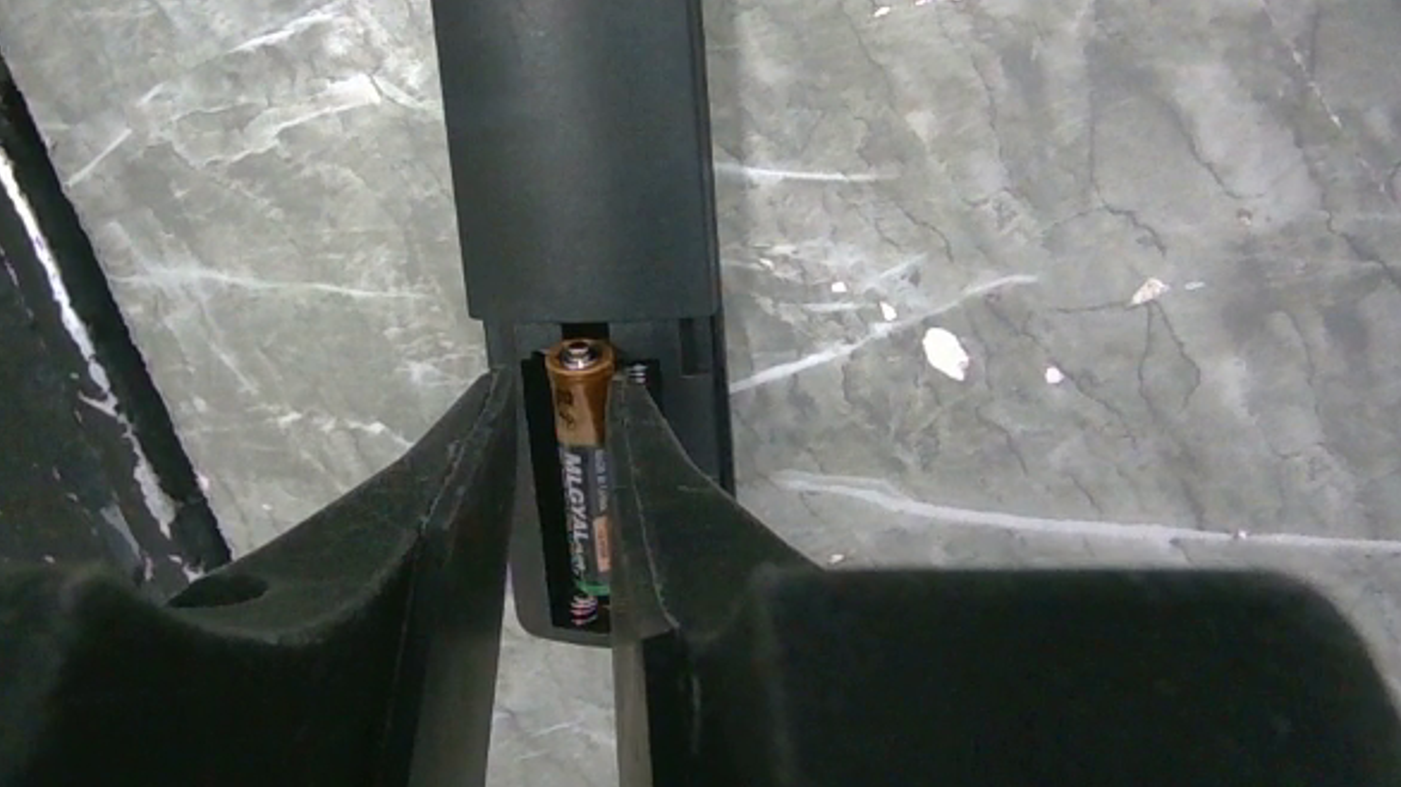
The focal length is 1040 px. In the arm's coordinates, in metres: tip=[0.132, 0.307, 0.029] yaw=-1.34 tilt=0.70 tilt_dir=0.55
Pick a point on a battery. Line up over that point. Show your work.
Battery: at (582, 357)
Where the gripper would land: (558, 398)
Offset right in the image: about 0.003 m
Offset up in the image: about 0.005 m
Image right, in the arm's axes = (cos(yaw), sin(yaw)) = (cos(-1.34), sin(-1.34)) = (0.229, -0.973)
Image up, in the arm's axes = (-sin(yaw), cos(yaw)) = (0.973, 0.229)
Move = offset right * image right + offset up * image up = 0.003 * (0.229, -0.973) + 0.005 * (0.973, 0.229) = (0.006, -0.002) m
Target = tip + move = (0.132, 0.307) + (0.006, -0.002) = (0.138, 0.305) m
Distance to move = sqrt(0.006^2 + (-0.002)^2) = 0.006 m
Lined up already (within 0.02 m)? 0.006 < 0.02, so yes
